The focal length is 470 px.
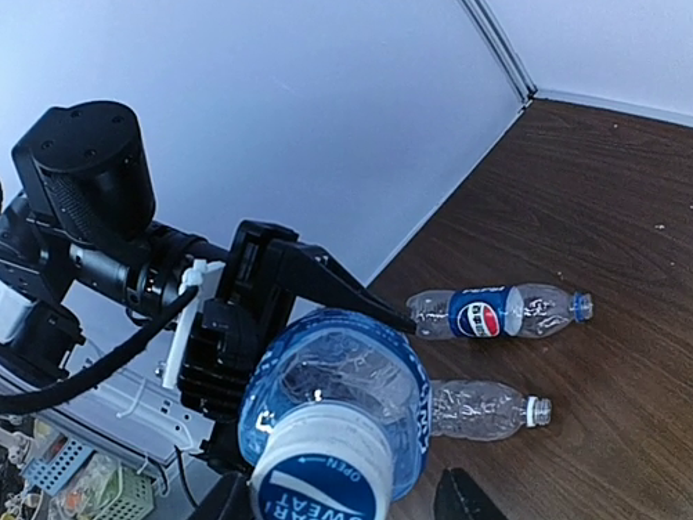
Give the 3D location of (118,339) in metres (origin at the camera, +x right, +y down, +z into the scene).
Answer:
(-0.366, 0.131, 0.688)

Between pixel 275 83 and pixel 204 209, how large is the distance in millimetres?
213

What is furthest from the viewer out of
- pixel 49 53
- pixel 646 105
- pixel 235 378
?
pixel 646 105

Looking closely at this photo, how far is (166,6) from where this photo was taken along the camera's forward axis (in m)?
0.54

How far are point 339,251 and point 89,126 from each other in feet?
1.96

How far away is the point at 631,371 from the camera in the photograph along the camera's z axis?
40.9 centimetres

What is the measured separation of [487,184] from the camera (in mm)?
727

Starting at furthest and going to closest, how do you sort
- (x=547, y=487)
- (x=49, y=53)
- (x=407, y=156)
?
(x=407, y=156) > (x=49, y=53) > (x=547, y=487)

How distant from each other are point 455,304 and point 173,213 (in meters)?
0.41

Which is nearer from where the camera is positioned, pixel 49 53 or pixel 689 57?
pixel 689 57

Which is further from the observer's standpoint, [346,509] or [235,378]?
[235,378]

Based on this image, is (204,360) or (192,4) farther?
(192,4)

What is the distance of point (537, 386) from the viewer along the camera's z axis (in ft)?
1.55

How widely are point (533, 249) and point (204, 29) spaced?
0.54 meters

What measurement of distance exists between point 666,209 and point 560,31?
331mm

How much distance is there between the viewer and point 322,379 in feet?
0.43

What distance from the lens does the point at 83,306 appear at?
0.65m

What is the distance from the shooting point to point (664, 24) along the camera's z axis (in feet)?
1.46

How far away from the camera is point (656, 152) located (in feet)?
1.75

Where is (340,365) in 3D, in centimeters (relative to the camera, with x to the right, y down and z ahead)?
(-0.2, 3.1, 13.4)

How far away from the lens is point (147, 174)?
223mm

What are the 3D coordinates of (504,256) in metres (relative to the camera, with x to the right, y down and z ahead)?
(0.216, -0.004, 0.619)

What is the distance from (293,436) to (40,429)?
963 millimetres
